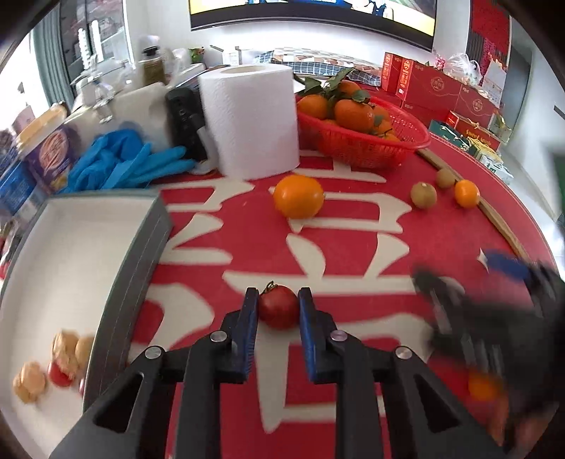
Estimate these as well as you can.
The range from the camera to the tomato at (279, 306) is 4.3 in.
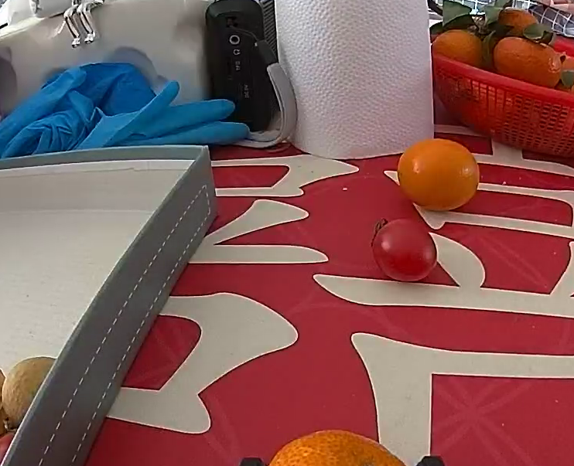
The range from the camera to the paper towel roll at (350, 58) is 8.9 in.
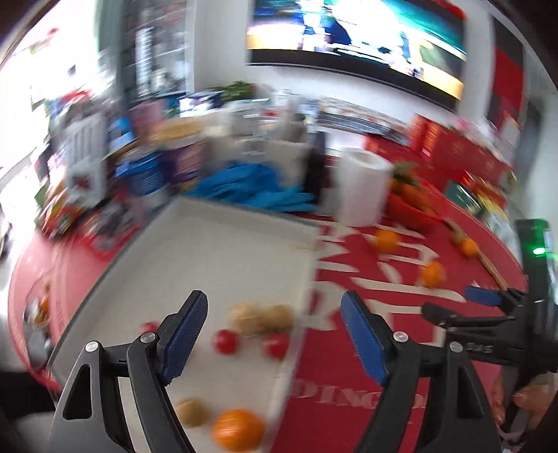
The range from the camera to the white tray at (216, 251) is 10.0 in.
